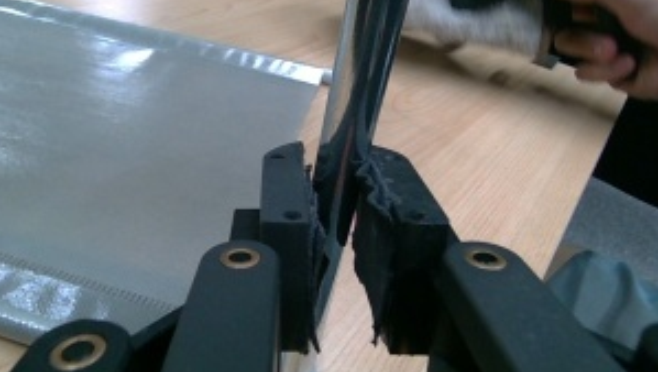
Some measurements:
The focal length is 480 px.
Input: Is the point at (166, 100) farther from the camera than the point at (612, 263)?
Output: No
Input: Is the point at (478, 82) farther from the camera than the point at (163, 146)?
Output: Yes
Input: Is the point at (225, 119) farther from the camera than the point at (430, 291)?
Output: Yes
